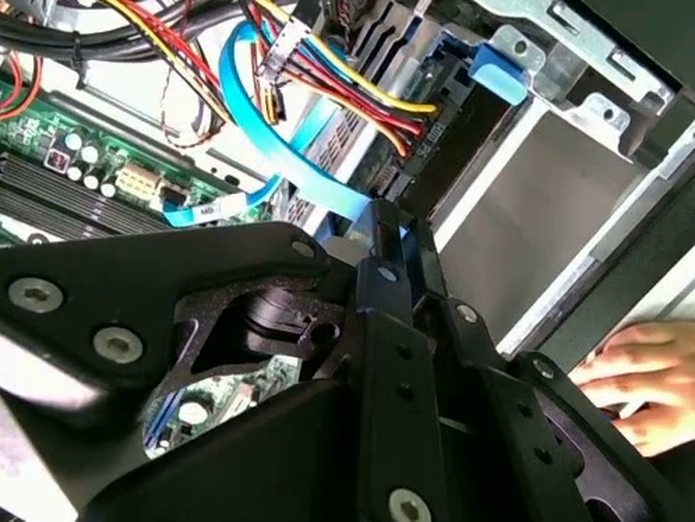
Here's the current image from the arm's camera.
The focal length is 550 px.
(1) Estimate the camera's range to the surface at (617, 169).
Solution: 8 in
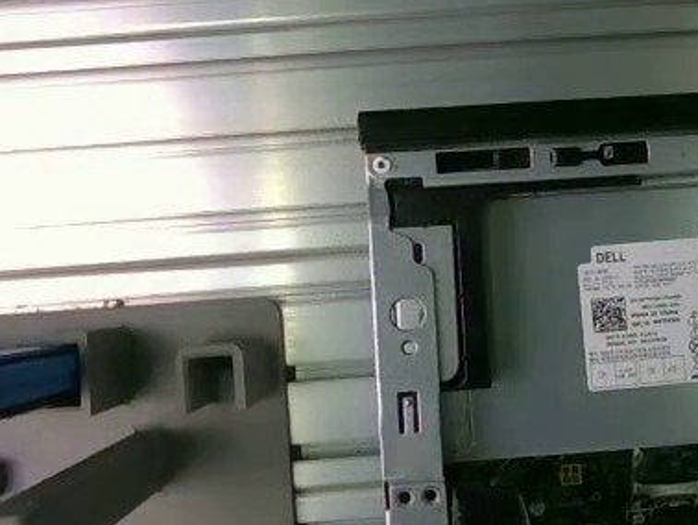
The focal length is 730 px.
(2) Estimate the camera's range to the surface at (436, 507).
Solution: 8 in
